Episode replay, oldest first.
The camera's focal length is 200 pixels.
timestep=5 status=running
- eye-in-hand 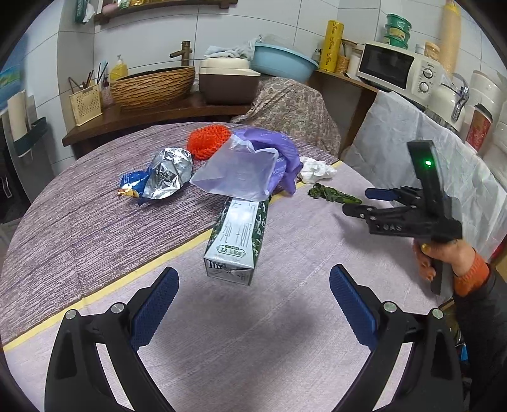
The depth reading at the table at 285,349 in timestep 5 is 147 mm.
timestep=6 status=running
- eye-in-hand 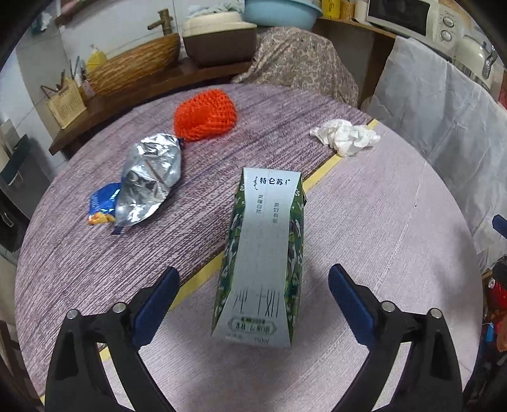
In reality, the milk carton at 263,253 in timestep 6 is 47 mm wide.
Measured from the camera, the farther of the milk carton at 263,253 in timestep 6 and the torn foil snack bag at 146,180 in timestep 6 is the torn foil snack bag.
